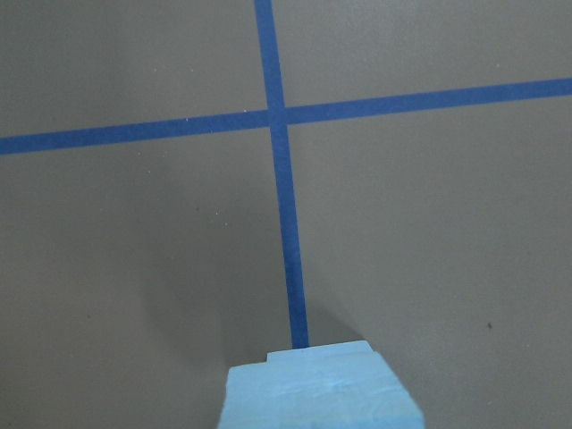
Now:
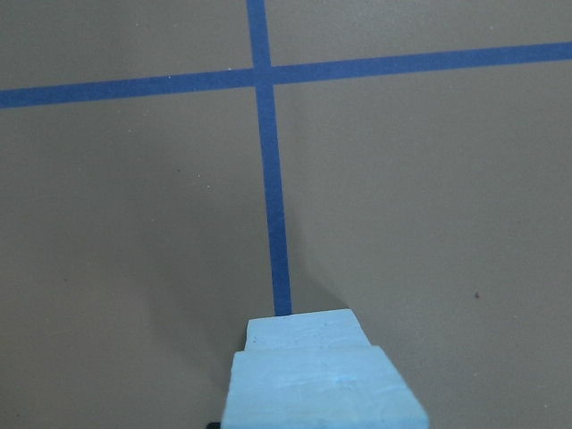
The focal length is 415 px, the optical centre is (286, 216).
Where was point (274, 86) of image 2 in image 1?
[288, 126]
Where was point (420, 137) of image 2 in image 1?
[431, 172]
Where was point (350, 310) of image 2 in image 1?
[366, 341]
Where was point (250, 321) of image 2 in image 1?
[269, 354]
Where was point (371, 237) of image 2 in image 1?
[385, 270]
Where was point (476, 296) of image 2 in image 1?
[489, 326]
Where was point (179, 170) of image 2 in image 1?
[197, 208]
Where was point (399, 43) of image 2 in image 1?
[408, 82]
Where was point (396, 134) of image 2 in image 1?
[407, 170]
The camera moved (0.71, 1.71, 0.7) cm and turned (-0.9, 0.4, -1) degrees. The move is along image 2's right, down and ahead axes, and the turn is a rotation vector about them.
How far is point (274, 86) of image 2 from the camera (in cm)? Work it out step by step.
In image 1: (288, 126)
Lens distortion: small
Corrected for the turn = (288, 126) rotated by (0.9, -0.4, 1) degrees = (287, 119)
Parallax in y = 119 − 86 = 33 px
Pixels from centre = 119 − 216 = -97 px
Depth = (focal length × move down − pixels from centre × move ahead) / parallax = (415 × 1.71 − (-97) × 0.7) / 33 = (709.65 − (-67.9)) / 33 = 777.55 / 33 = 23.6 cm
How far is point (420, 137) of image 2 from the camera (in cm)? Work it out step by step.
In image 1: (431, 172)
Lens distortion: small
Corrected for the turn = (431, 172) rotated by (0.9, -0.4, 1) degrees = (429, 168)
Parallax in y = 168 − 137 = 31 px
Pixels from centre = 168 − 216 = -48 px
Depth = (focal length × move down − pixels from centre × move ahead) / parallax = (415 × 1.71 − (-48) × 0.7) / 31 = (709.65 − (-33.6)) / 31 = 743.25 / 31 = 24.0 cm
